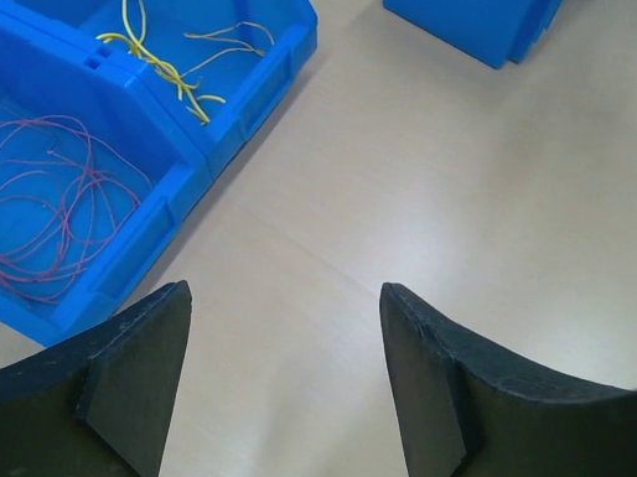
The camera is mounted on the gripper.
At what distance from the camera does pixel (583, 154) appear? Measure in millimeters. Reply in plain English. From where the picture was taken, pixel (583, 154) is about 389mm away.
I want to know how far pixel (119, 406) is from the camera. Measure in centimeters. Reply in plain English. Pixel (119, 406) appears at a camera distance of 9.3cm.
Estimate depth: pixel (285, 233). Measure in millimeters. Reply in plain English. In camera coordinates, pixel (285, 233) has a depth of 360mm.
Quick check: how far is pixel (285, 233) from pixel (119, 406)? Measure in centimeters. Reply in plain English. distance from pixel (285, 233) to pixel (119, 406) is roughly 26.9cm
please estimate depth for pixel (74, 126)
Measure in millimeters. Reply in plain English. Pixel (74, 126) is at a depth of 384mm.
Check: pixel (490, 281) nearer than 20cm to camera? no
